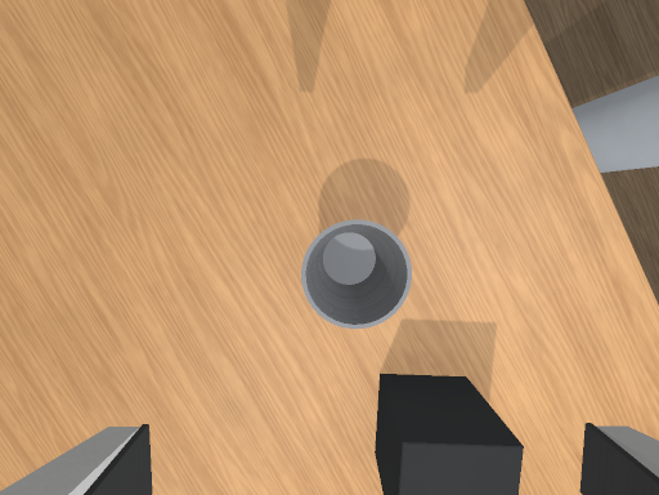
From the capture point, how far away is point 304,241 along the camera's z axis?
1.057ft

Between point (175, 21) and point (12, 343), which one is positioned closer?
point (175, 21)

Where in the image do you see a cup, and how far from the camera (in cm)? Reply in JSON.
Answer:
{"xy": [357, 273], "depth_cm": 32.2}

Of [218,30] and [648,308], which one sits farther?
[648,308]

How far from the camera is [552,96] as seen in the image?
0.311 meters

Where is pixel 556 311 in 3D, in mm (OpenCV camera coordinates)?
(197, 55, 332)

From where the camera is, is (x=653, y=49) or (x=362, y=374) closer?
(x=362, y=374)

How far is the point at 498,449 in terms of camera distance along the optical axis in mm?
240

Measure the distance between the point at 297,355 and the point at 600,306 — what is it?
265mm

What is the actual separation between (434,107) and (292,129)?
11.6 centimetres

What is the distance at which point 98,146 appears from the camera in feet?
1.020

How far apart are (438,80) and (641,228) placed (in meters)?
0.662

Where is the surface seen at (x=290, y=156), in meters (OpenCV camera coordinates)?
(-0.032, -0.074, 0.314)

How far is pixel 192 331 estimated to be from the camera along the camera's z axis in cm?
33.0

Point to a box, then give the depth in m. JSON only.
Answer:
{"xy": [443, 438], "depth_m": 0.245}

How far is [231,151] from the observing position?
313 mm

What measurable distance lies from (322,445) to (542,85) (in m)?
0.357

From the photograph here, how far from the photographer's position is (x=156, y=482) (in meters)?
0.345

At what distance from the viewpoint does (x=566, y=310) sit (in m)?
0.332
